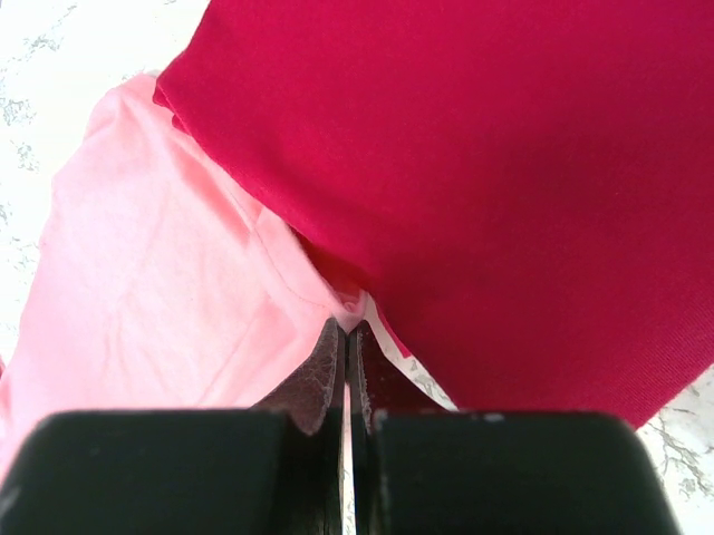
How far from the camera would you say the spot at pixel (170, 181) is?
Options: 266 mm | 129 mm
266 mm
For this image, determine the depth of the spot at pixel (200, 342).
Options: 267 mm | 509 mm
267 mm
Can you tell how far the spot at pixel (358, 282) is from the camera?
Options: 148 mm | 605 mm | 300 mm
148 mm
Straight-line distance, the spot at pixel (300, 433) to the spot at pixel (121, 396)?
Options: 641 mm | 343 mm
343 mm
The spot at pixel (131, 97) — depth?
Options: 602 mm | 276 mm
276 mm
